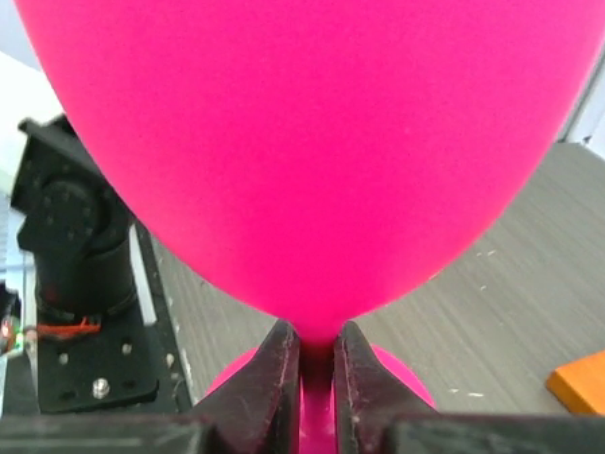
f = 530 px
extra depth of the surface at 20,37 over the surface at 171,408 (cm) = 23
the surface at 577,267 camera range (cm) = 55
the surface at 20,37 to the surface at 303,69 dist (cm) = 61
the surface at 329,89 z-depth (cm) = 6
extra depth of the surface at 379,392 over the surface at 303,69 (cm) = 3
